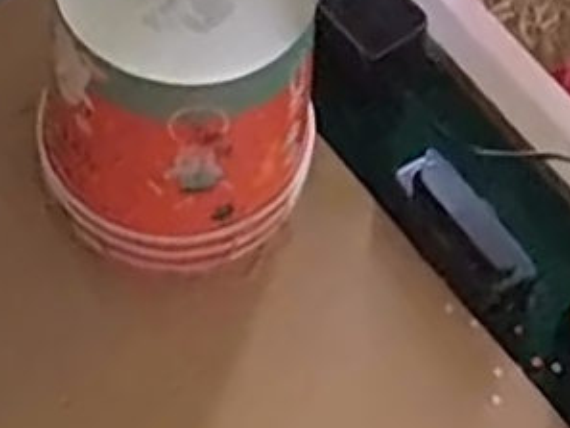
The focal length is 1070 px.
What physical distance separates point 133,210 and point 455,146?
0.749ft

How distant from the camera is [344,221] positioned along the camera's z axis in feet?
2.168

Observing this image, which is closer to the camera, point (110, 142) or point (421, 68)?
point (110, 142)

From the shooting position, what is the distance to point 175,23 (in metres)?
0.525

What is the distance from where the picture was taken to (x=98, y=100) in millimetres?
526

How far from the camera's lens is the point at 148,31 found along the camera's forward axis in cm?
51.9

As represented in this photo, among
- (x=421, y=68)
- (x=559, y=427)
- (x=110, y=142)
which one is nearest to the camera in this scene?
(x=110, y=142)

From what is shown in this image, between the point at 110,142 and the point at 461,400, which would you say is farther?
the point at 461,400

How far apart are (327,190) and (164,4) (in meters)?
0.186

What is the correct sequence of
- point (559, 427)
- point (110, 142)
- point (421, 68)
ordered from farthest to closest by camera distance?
point (421, 68) > point (559, 427) > point (110, 142)

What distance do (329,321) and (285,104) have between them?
0.477 ft

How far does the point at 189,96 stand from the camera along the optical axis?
1.674 feet

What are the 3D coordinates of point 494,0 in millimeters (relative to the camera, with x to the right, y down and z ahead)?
(174, -178, 921)

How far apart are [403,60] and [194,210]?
199 mm

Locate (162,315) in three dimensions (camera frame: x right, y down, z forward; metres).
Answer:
(-0.074, 0.062, 0.645)

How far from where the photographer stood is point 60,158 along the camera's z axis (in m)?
0.593

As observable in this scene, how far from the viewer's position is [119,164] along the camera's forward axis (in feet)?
1.827

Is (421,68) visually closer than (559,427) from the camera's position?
No

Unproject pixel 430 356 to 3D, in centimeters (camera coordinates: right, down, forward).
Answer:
(8.5, 8.3, 63.4)

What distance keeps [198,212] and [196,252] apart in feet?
0.183

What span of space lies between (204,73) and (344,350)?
20.7 cm

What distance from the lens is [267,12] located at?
53.1 centimetres

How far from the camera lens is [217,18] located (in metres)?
0.529
